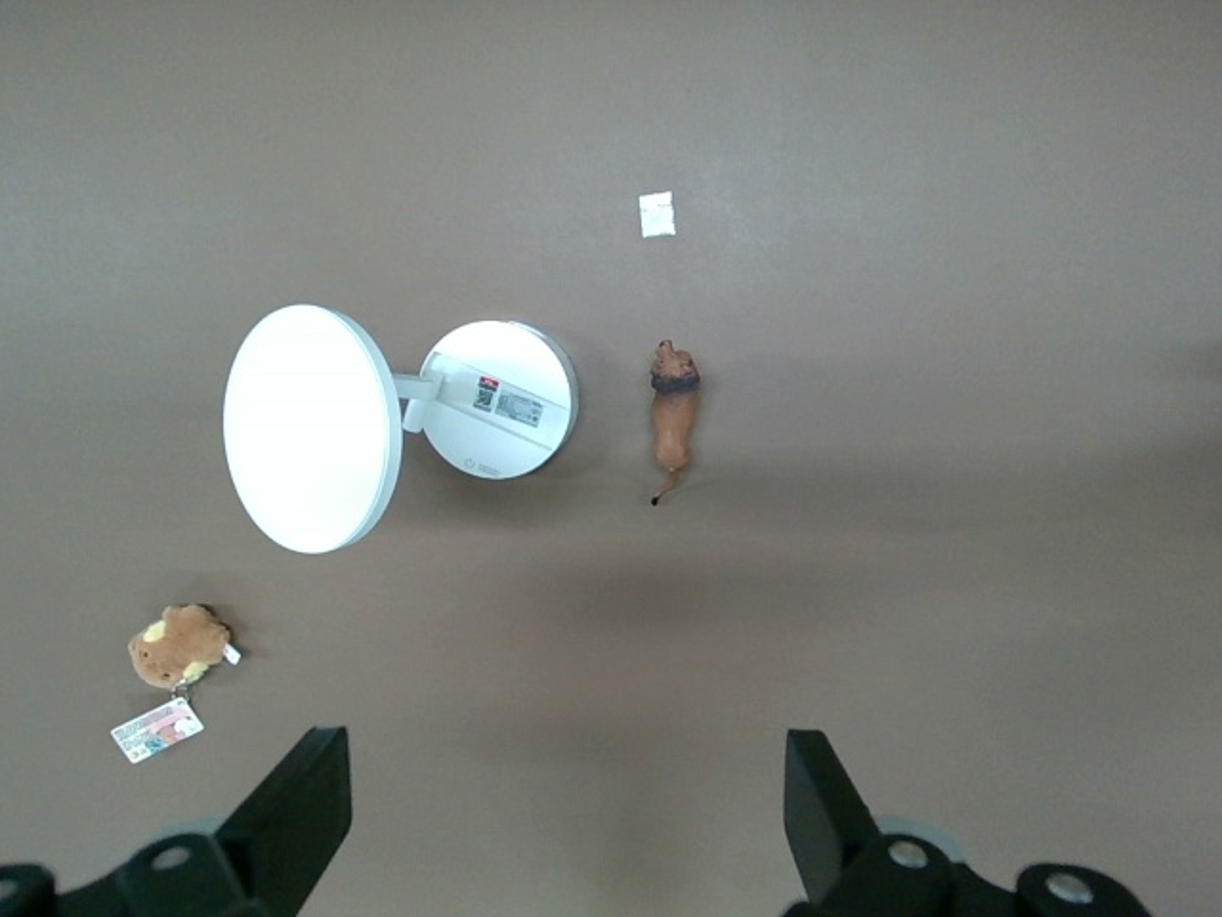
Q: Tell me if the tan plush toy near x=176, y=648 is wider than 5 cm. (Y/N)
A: Y.
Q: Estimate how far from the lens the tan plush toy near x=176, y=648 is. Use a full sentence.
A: The tan plush toy near x=176, y=648 sits 62.2 cm from the camera.
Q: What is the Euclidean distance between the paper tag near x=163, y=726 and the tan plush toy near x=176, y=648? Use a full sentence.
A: Between the paper tag near x=163, y=726 and the tan plush toy near x=176, y=648, the distance is 10.2 cm.
